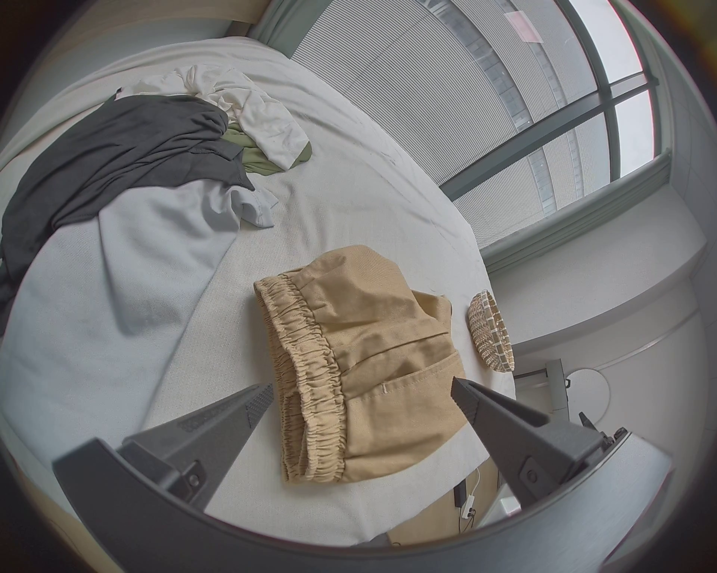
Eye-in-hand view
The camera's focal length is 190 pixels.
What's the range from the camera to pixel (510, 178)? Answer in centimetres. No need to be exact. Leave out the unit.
106
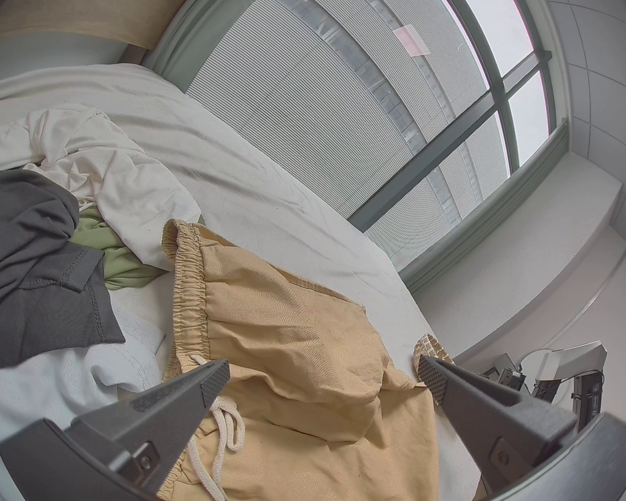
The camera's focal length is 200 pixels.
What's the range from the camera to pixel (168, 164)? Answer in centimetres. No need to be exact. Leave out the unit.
31
